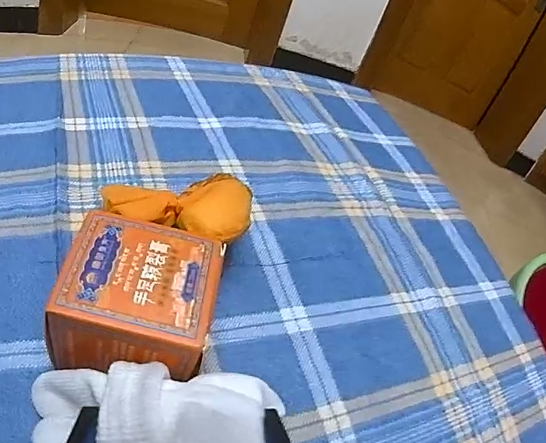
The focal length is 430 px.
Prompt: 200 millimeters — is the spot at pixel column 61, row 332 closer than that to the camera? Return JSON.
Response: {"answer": true}

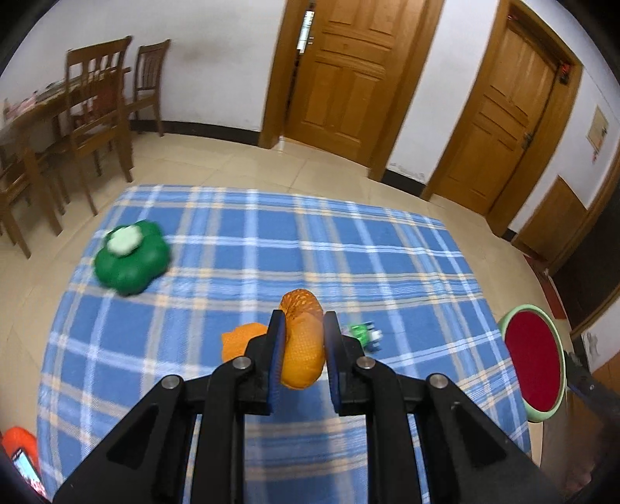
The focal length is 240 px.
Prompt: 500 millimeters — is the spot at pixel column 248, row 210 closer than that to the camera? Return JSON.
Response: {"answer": true}

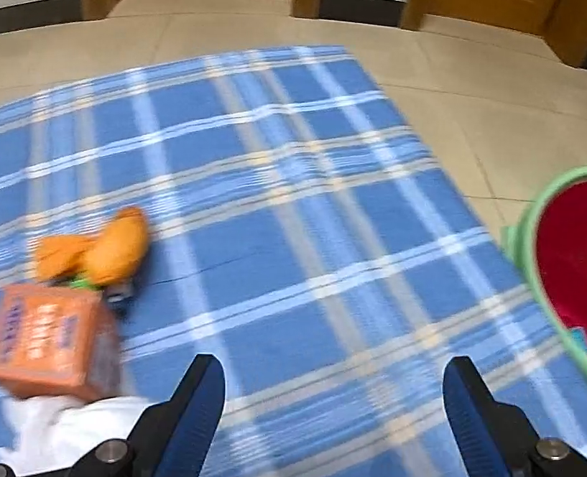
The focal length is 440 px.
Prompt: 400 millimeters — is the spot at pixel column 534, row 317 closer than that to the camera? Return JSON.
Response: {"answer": true}

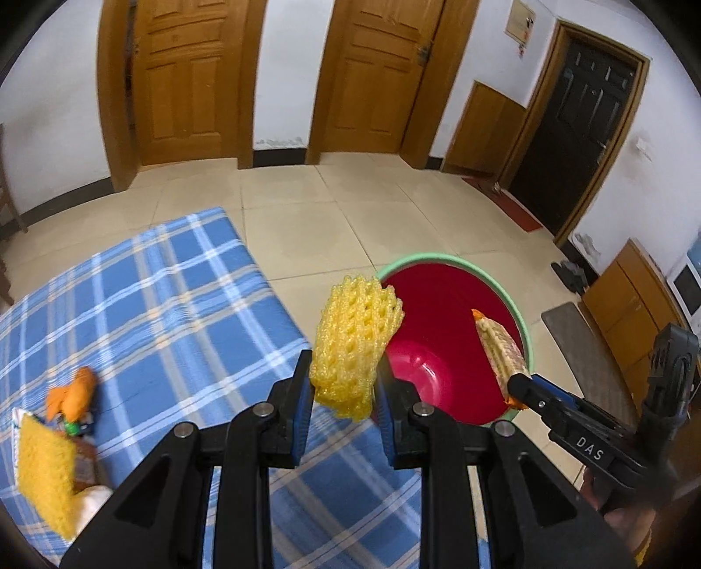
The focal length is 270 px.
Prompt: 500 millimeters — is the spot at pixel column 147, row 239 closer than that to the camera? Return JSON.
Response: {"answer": true}

